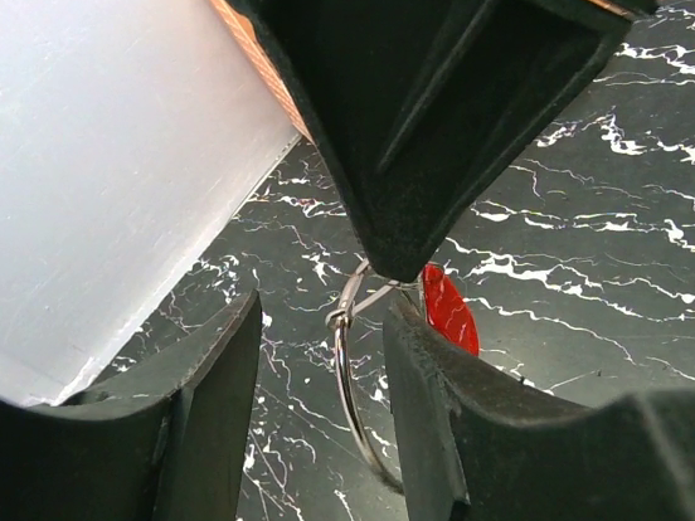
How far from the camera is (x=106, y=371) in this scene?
0.59 metres

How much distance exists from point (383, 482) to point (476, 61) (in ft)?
1.02

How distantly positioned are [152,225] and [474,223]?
0.41 meters

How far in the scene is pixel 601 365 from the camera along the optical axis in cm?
33.3

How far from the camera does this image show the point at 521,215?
44.3cm

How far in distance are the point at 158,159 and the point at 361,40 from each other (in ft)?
1.96

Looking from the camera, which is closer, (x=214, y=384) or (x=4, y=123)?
(x=214, y=384)

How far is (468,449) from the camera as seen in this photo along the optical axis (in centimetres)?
6.3

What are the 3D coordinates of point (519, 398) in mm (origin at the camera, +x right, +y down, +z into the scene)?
(26, 21, 78)

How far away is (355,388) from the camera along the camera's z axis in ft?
1.35

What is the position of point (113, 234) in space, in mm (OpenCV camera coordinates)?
(-294, -33, 607)

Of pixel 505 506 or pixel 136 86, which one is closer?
pixel 505 506

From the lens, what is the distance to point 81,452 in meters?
0.05

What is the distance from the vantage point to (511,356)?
366 mm

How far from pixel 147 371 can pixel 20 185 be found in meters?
0.56

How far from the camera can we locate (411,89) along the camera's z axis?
0.10 m

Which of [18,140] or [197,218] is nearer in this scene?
[18,140]

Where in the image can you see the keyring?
(350,410)
